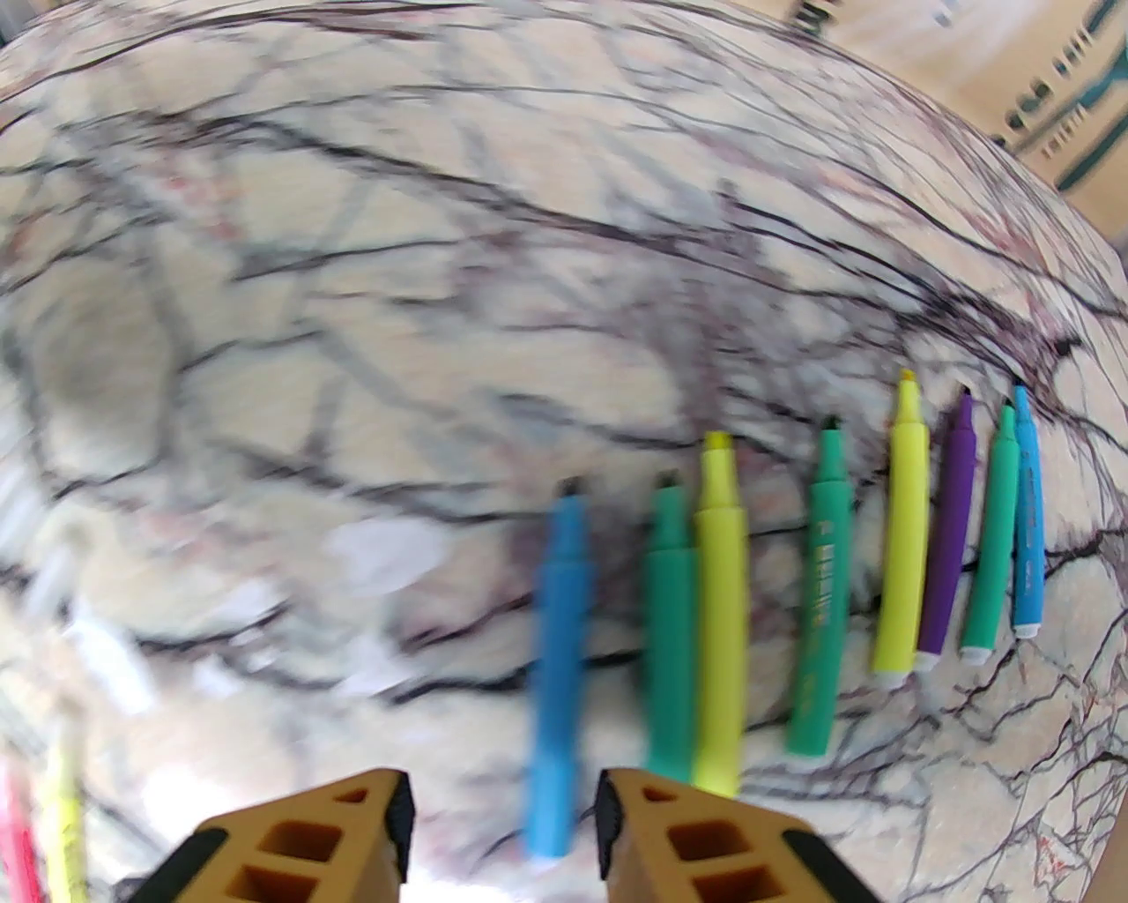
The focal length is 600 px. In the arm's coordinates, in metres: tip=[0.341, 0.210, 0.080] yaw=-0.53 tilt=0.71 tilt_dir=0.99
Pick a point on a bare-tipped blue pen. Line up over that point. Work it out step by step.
Bare-tipped blue pen: at (557, 670)
Spot straight below the gripper: (505, 682)
Offset right in the picture ~ 0.014 m
Offset up in the picture ~ 0.005 m
Picture right, in the arm's axes = (cos(yaw), sin(yaw)) = (cos(-0.53), sin(-0.53)) = (0.863, -0.506)
Picture up, in the arm's axes = (-sin(yaw), cos(yaw)) = (0.506, 0.863)
Move = offset right * picture right + offset up * picture up = 0.014 * (0.863, -0.506) + 0.005 * (0.506, 0.863) = (0.015, -0.003) m
Target = tip + move = (0.341, 0.210) + (0.015, -0.003) = (0.356, 0.207) m
Length of the move = sqrt(0.015**2 + (-0.003)**2) = 0.015 m
Lined up before the move (within 0.02 m)? 0.015 < 0.02, so yes
